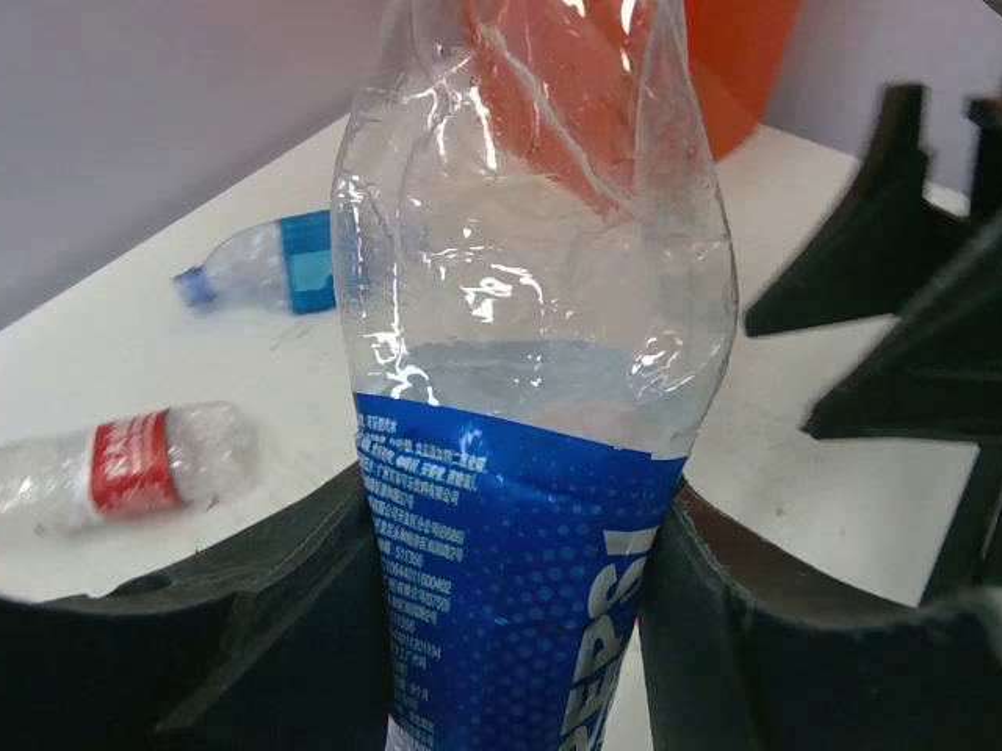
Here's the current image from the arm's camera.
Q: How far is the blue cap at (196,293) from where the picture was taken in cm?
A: Roughly 55.8 cm.
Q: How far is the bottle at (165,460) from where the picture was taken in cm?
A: Roughly 43.5 cm.
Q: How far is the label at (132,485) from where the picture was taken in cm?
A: Roughly 42.8 cm.
